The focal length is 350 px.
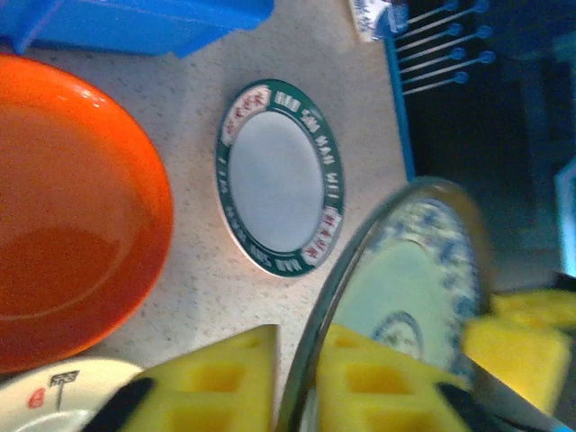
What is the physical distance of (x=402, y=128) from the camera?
0.599m

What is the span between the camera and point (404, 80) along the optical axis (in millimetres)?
607

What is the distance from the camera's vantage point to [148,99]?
23.9 centimetres

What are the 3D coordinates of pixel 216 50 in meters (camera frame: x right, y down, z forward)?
(-0.059, -0.136, 0.288)

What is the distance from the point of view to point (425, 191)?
0.400 feet

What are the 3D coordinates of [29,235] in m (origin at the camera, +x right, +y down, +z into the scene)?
(-0.135, 0.010, 0.180)

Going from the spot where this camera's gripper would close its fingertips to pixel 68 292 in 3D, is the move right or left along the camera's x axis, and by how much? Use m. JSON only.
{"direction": "left", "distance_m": 0.122}

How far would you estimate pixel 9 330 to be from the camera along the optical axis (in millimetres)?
168

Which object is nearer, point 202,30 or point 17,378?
point 17,378

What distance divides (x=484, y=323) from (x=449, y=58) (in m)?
0.527

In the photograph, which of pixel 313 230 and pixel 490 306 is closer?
pixel 490 306

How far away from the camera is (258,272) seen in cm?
31.0

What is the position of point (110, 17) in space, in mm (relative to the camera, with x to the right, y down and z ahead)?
(-84, -93, 163)

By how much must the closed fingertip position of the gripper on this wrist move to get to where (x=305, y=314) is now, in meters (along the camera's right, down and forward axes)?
(0.017, 0.066, 0.263)

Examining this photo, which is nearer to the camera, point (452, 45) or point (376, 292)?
point (376, 292)

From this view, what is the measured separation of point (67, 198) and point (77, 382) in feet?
0.332

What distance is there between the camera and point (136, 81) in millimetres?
233

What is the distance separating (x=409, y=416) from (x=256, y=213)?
25.7 centimetres

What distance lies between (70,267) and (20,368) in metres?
0.053

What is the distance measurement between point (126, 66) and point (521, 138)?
21.81 inches

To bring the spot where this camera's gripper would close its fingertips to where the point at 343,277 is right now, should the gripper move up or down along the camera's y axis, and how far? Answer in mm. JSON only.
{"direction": "up", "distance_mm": 19}

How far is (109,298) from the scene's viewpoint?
20.1 cm

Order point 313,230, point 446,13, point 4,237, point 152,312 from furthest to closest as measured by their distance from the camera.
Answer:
point 446,13 → point 313,230 → point 152,312 → point 4,237

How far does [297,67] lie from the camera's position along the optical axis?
37.3 centimetres

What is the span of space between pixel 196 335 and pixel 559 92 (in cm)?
57.3

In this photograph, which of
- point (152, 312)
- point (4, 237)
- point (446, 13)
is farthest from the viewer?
point (446, 13)

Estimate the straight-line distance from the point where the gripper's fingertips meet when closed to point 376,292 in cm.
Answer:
4.7
